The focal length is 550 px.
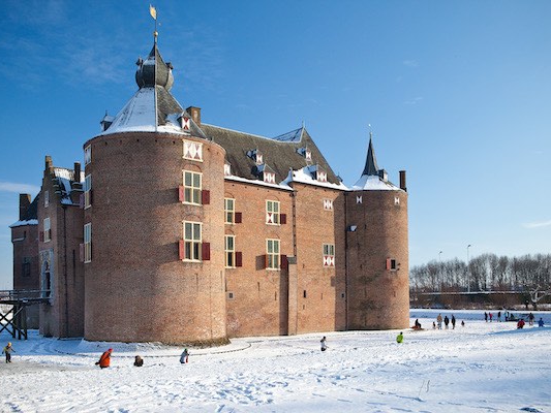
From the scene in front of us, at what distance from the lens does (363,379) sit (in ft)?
46.5

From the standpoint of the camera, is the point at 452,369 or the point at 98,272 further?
the point at 98,272

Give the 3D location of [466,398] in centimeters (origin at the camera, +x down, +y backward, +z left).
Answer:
(389, -1119, -388)

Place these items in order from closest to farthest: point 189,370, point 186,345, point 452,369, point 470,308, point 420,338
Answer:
point 452,369 → point 189,370 → point 186,345 → point 420,338 → point 470,308

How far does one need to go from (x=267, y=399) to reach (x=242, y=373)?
194 inches

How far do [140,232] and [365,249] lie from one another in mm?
18296

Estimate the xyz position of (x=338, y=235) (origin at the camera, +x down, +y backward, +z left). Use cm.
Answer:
(205, -3854, -440)

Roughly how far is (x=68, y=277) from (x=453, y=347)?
2094 centimetres

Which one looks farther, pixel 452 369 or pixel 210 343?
pixel 210 343

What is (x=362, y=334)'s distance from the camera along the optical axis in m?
35.4

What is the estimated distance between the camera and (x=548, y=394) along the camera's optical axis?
437 inches

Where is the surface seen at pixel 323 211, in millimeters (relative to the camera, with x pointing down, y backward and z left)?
(317, -37739, -3248)

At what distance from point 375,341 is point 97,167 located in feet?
55.9

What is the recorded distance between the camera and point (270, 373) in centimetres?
1614

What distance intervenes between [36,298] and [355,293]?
67.1 ft

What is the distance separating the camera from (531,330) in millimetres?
30599

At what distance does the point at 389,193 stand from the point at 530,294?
35.7 m

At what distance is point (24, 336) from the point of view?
3262 cm

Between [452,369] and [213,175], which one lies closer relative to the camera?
[452,369]

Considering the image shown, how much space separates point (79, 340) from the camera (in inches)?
1184

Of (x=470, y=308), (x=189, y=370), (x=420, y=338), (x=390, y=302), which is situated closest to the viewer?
(x=189, y=370)

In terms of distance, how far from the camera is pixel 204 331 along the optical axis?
85.9 ft

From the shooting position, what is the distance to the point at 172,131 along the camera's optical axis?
26.6 m
